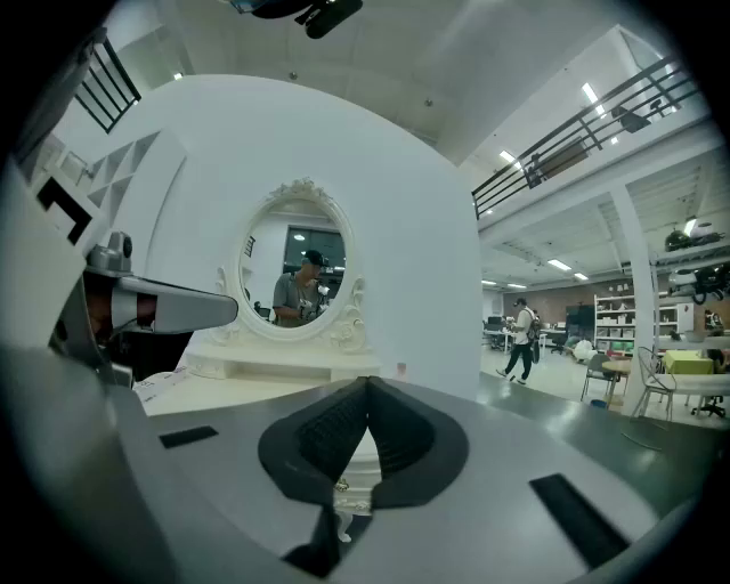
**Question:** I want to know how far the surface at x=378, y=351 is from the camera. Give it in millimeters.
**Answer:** 731

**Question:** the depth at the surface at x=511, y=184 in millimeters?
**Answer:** 2366

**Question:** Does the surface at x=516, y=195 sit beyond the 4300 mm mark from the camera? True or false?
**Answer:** false

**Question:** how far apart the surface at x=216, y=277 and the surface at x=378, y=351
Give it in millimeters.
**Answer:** 754

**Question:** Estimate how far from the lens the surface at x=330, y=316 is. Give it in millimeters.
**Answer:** 660

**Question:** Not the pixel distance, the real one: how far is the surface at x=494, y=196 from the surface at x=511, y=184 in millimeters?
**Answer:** 440

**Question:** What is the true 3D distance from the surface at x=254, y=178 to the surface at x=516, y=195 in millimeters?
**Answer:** 3871

